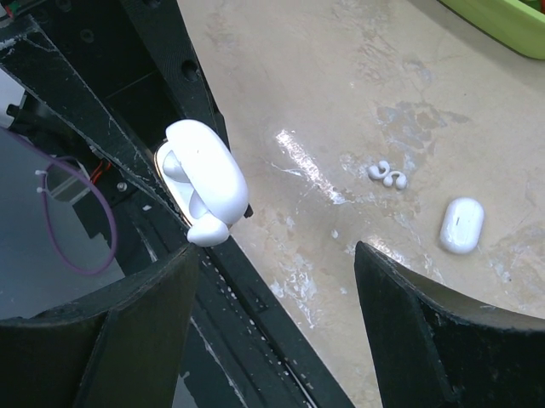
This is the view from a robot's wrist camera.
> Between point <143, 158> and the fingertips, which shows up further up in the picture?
point <143, 158>
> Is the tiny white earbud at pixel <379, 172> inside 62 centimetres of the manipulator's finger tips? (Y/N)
Y
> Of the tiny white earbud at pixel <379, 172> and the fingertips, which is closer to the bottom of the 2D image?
the fingertips
